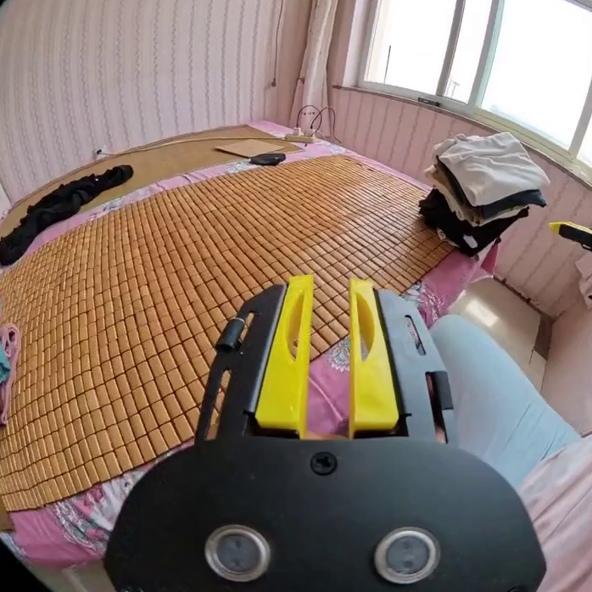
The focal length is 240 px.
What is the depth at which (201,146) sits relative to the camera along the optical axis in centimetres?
125.9

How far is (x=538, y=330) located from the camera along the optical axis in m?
1.093

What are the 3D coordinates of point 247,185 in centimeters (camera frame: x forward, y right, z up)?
(86.3, -20.0, 42.3)

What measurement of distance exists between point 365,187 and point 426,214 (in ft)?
0.991

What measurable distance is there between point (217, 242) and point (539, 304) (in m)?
2.084

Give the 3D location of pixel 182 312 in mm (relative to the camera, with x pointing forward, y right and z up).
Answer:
(467, -233, -36)

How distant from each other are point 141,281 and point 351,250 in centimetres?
53.7

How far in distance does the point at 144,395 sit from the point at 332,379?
0.324m

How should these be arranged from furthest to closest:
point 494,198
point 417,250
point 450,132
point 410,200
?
point 450,132
point 410,200
point 417,250
point 494,198

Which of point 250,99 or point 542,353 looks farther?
point 250,99

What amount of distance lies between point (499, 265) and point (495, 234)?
1132mm

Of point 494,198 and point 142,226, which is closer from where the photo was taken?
point 494,198

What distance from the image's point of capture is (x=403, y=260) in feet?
1.941

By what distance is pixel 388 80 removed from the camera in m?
1.351

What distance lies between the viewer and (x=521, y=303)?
1.242m

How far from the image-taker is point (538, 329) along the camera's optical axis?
109.6cm

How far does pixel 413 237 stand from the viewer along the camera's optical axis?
0.668 m

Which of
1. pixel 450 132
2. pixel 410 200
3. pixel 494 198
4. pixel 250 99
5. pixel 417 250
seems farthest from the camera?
pixel 250 99

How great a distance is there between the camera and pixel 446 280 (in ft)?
1.821

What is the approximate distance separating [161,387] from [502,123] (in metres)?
2.138

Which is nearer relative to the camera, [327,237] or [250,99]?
[327,237]

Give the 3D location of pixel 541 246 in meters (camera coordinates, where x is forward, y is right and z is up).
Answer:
(0.992, 1.592, 0.297)

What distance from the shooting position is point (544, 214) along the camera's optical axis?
0.891 m
